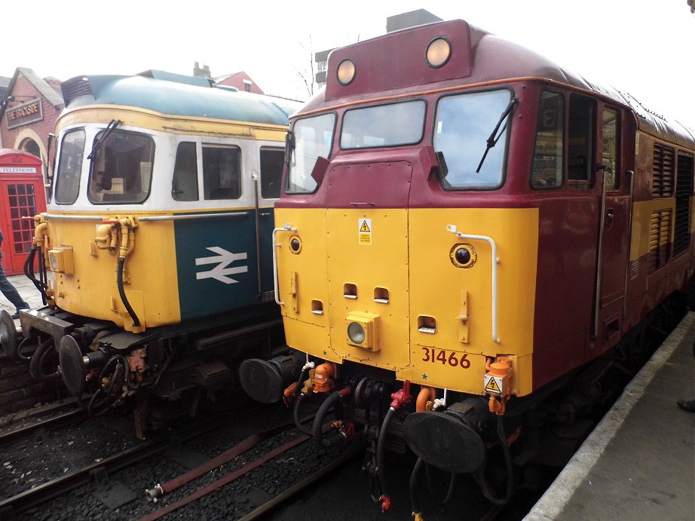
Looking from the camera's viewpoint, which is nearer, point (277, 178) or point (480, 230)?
point (480, 230)

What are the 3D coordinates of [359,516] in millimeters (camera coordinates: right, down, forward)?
(99, 2039, 4301)

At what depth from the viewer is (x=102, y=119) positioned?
17.1ft

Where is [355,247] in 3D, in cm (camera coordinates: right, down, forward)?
(6, -9, 388)

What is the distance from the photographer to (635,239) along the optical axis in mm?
4602

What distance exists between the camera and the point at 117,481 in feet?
16.4

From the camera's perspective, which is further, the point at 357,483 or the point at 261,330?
the point at 261,330

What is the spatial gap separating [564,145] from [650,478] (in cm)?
229

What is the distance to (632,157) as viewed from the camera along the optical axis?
4.32 meters

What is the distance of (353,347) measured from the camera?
3984 mm

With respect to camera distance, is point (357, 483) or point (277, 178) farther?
point (277, 178)

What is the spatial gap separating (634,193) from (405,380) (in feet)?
8.23

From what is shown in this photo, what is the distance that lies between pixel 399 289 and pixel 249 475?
2.49 m

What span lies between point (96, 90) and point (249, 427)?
384 cm

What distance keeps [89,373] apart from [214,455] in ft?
4.85

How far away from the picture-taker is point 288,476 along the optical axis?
15.9ft

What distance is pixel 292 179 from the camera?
458cm

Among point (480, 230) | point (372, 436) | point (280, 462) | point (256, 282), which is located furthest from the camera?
point (256, 282)

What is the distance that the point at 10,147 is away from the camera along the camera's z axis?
58.1 ft

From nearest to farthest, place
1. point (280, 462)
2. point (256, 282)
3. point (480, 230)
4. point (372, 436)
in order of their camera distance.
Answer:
point (480, 230) < point (372, 436) < point (280, 462) < point (256, 282)

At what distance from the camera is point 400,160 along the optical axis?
12.0 feet

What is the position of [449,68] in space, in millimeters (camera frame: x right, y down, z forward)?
(675, -1269, 3561)

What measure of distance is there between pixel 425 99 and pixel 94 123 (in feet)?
11.1
